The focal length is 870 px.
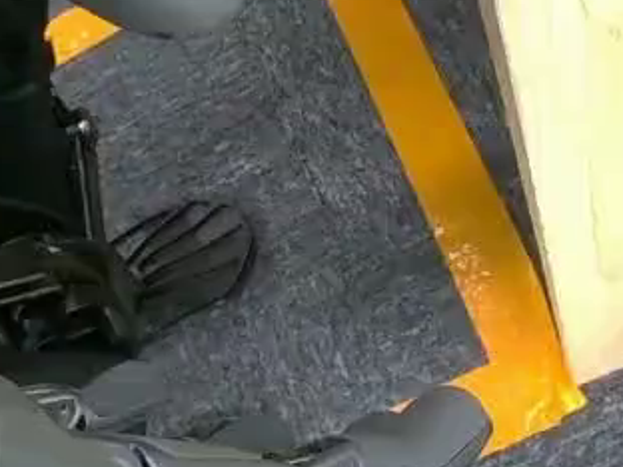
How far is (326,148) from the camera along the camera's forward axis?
0.830 m

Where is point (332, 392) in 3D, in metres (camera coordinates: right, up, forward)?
(0.016, -0.135, 0.748)

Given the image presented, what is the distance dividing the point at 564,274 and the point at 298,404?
1.304 ft

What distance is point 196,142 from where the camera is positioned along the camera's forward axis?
0.867 meters

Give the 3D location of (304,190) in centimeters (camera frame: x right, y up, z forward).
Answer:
(-0.8, 4.1, 82.1)

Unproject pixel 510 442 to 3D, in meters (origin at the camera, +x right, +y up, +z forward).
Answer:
(0.154, -0.163, 0.695)

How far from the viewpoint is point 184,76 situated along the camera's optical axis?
0.896 m

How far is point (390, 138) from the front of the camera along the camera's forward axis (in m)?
0.818

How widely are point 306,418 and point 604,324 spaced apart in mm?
304

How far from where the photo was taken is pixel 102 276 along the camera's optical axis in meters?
0.358

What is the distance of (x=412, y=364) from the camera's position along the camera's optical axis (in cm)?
74.0

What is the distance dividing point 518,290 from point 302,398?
0.205 meters

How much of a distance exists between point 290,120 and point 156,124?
0.471 ft

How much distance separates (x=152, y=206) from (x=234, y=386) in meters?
0.204

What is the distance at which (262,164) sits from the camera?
2.753 ft

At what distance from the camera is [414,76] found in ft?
2.734

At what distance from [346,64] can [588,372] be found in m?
0.374

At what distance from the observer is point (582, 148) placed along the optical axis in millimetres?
273
